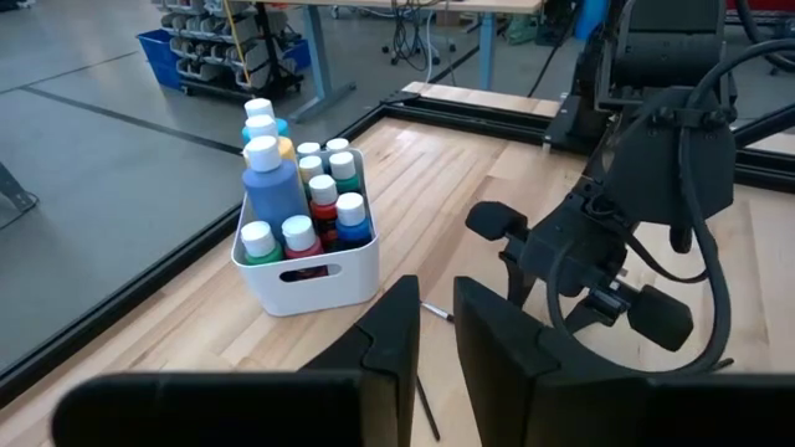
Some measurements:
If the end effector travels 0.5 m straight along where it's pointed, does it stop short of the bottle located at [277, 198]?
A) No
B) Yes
A
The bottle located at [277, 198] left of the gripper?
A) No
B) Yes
B
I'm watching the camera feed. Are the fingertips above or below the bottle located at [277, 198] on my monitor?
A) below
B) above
A
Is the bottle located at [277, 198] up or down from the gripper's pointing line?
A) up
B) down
B
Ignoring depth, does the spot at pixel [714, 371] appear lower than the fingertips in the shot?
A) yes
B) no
A
